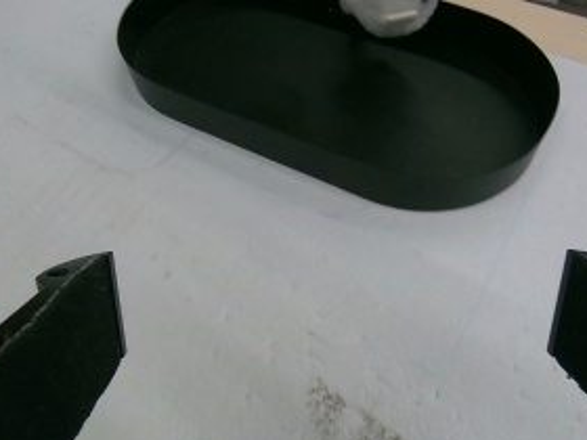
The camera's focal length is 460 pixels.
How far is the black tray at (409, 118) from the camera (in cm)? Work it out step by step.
Real span ~ 25.6 cm
Edges: (145, 96), (554, 111)
Span in the image = sqrt((554 - 145)**2 + (111 - 96)**2) = 409 px
Distance = focal length * real span / span in the image = 460 * 25.6 / 409 = 28.8 cm
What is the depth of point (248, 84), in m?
0.320
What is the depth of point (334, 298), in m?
0.237
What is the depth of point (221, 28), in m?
0.355
